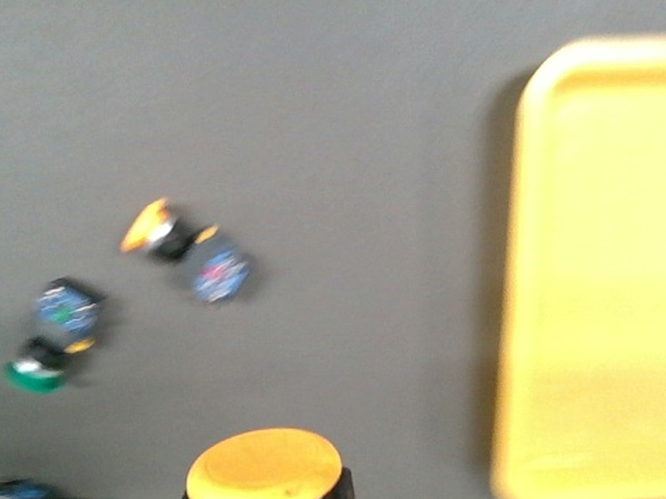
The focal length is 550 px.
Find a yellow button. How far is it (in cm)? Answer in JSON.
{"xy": [257, 477], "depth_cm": 13.6}
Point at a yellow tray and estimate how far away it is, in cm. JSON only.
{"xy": [620, 399], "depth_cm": 42.7}
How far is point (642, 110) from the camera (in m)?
0.367
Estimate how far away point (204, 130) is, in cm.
36.7
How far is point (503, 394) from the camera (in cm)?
39.8
